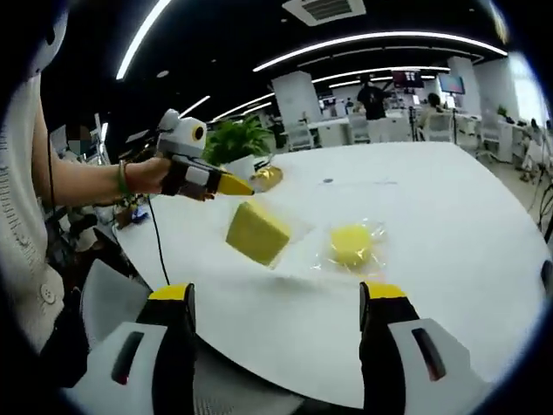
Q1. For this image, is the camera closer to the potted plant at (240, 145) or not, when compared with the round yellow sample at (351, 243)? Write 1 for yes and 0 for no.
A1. 0

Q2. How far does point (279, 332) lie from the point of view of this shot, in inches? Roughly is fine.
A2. It's about 8 inches away.

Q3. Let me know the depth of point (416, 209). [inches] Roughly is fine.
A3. Around 14 inches.

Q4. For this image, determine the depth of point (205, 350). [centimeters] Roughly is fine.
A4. Point (205, 350) sits about 20 centimeters away.

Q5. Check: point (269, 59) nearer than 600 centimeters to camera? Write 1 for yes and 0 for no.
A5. 1

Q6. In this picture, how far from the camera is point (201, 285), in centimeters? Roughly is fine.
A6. Maybe 34 centimeters.

